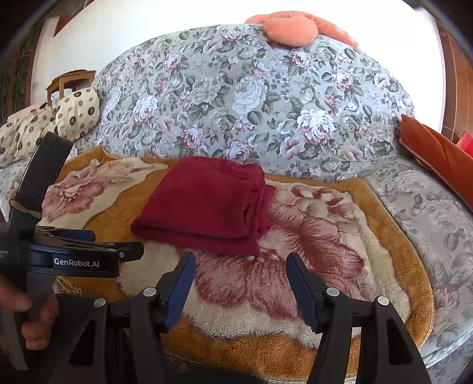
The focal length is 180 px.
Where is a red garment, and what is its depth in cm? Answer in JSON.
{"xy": [209, 204], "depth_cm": 23.7}
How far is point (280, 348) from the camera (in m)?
0.14
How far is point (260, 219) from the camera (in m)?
0.29
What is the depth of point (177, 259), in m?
0.22
